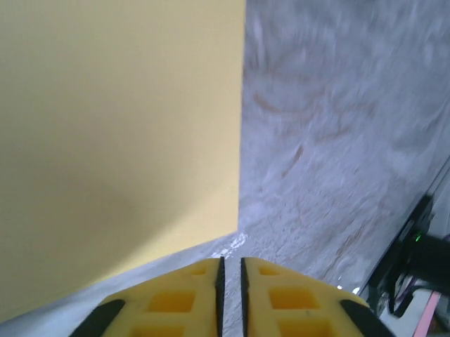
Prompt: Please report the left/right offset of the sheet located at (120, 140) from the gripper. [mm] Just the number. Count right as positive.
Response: -37

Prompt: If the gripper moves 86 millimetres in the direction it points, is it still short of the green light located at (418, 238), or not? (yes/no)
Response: yes

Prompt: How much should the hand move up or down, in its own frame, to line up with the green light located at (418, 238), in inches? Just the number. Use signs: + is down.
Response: 6.4

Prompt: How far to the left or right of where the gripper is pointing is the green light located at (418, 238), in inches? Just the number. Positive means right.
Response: 9.5

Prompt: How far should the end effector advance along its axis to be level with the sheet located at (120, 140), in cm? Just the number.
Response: 1.6

